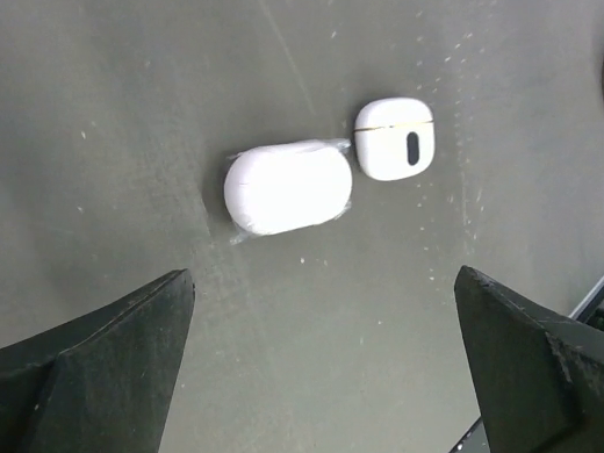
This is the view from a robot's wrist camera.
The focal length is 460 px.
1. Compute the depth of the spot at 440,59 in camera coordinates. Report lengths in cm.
29.8 centimetres
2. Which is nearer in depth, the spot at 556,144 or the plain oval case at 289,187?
the plain oval case at 289,187
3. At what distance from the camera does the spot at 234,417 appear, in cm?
22.0 centimetres
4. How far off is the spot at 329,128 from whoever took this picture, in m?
0.244 metres
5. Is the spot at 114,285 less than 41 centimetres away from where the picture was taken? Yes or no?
yes
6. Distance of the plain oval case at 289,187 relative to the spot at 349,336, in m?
0.105 metres
